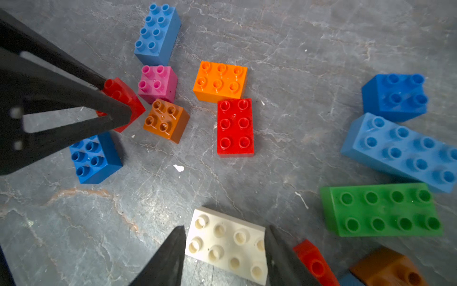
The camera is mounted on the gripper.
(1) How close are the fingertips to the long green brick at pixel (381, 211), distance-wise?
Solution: About 11.0 cm.
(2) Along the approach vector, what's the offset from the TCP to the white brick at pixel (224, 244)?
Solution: That'd be 1.4 cm.
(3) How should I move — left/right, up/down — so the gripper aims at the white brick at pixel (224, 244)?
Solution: 0.0 cm left and 3.1 cm down to line up with the white brick at pixel (224, 244).
